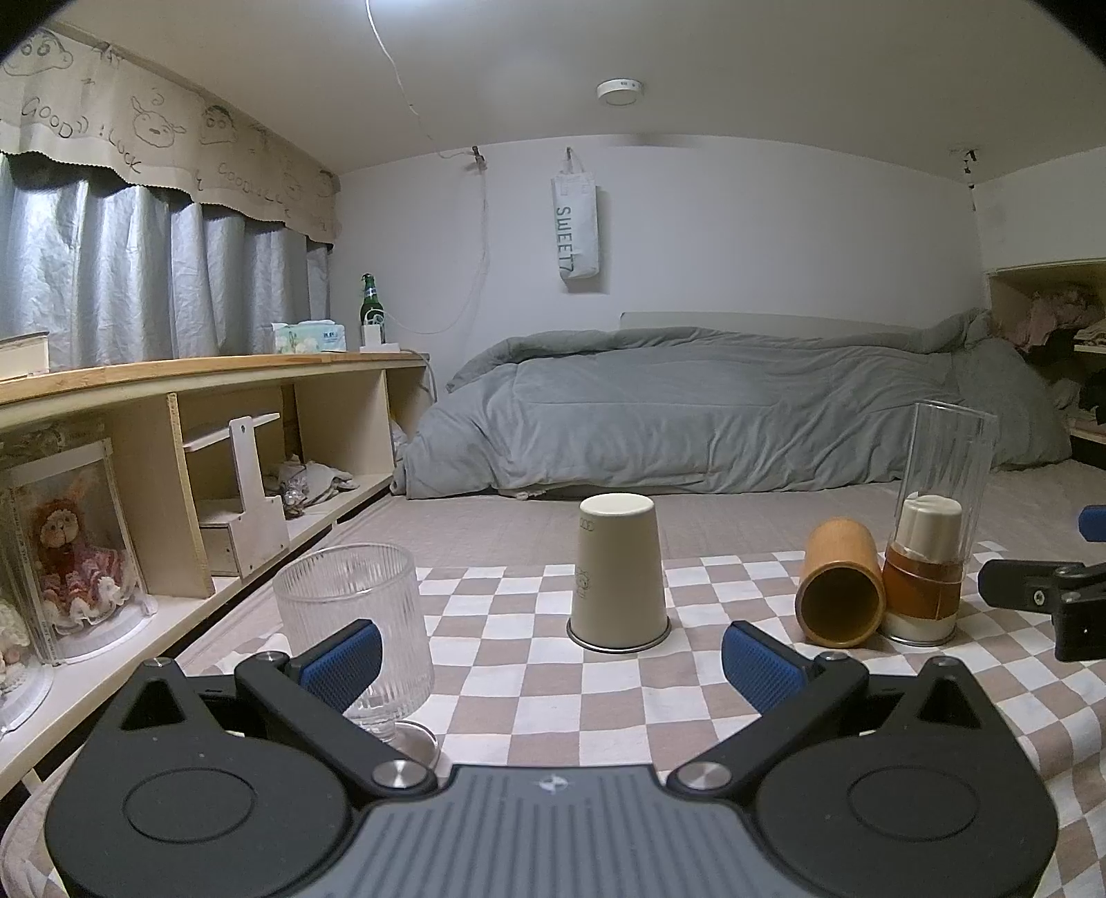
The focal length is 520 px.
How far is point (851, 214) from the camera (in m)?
1.24
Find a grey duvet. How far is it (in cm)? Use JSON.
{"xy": [666, 409], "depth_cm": 109.7}
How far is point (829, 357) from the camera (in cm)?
121.9
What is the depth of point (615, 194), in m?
1.29
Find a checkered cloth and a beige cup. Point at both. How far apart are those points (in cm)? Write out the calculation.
Checkered cloth: pixel (520, 693), depth ≈ 33.0 cm
Beige cup: pixel (620, 612), depth ≈ 37.5 cm
Offset across the image ≈ 8.6 cm
Depth offset = 37.5 − 33.0 = 4.5 cm
Straight-line distance = √(offset across the image² + depth offset²) = √(8.6² + 4.5²) = 9.7 cm
